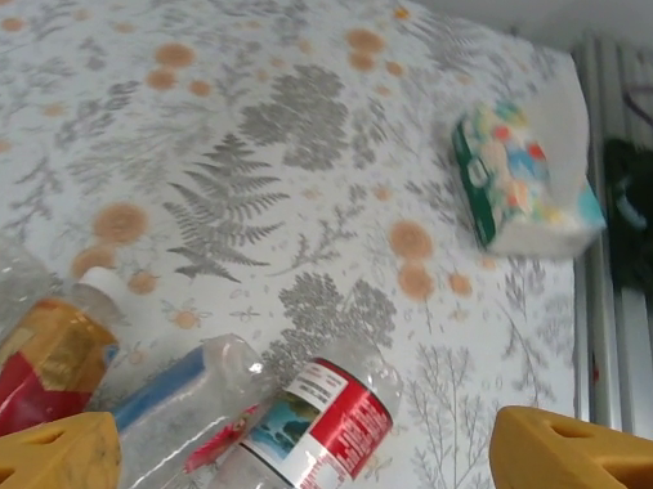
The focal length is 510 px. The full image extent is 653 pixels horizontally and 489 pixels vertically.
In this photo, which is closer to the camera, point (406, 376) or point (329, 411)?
point (329, 411)

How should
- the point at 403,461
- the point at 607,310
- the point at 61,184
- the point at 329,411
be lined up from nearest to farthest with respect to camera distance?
the point at 329,411 → the point at 403,461 → the point at 61,184 → the point at 607,310

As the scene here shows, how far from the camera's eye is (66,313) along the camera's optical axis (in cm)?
27.9

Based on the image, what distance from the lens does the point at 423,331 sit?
15.43 inches

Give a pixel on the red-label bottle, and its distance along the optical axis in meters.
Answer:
(321, 435), 0.264 meters

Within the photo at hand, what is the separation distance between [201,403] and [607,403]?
305mm

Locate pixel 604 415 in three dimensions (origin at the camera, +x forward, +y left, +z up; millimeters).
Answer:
(386, -206, -127)

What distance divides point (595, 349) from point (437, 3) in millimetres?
557

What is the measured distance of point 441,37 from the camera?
0.631 metres

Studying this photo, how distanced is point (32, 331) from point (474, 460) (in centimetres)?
28.9

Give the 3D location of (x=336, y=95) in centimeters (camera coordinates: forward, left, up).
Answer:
(52.7, -1.0, 15.4)

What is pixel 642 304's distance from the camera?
457mm

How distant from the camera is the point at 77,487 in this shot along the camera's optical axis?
77mm

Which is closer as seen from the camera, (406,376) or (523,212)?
(406,376)

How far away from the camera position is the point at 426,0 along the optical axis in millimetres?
757

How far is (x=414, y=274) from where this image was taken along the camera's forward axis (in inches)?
16.52

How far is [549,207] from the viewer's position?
431mm

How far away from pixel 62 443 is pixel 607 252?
1.656ft
